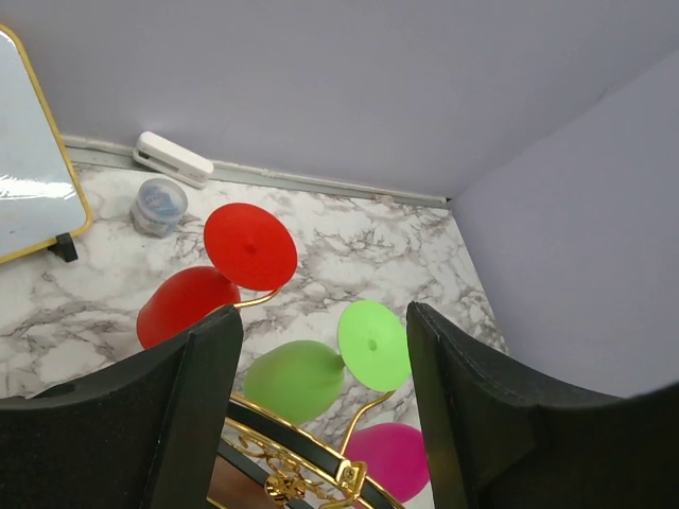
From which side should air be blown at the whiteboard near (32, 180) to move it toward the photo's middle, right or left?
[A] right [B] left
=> B
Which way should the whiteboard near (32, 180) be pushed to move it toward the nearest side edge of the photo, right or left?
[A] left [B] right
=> A
